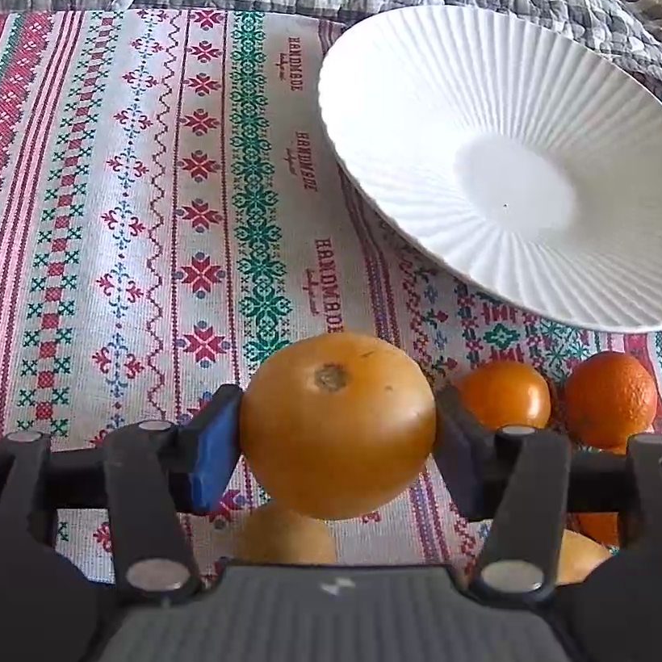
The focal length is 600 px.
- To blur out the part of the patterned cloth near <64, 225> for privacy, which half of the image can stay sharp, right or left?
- right
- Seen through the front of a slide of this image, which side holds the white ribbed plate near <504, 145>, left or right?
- right
